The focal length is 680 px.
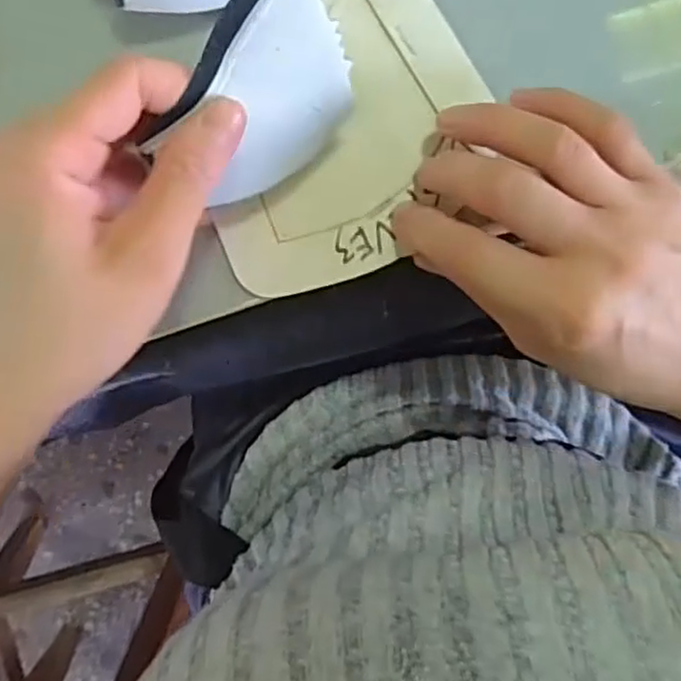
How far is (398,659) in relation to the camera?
205 millimetres

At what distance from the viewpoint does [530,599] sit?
0.694 feet

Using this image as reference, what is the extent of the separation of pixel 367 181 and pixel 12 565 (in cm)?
98.7

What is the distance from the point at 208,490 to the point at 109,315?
0.816 ft

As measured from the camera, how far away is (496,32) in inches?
10.06

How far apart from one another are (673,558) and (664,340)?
0.065 metres

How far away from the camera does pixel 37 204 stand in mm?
183

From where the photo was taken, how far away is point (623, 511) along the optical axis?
1.025 feet

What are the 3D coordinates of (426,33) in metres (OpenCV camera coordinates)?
(0.034, -0.122, 0.247)

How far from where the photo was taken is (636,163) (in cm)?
22.9

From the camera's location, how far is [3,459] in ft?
0.733

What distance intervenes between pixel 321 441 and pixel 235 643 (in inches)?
7.08

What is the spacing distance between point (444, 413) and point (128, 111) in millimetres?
245

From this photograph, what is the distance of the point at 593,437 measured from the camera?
0.391m

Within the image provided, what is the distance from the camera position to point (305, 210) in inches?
10.52

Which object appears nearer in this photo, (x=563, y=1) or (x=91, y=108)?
(x=91, y=108)

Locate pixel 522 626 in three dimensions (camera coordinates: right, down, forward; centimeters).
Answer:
(4.9, 7.2, 20.6)

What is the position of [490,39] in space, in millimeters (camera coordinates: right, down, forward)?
(61, -124, 256)

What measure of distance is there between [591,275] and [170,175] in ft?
0.439
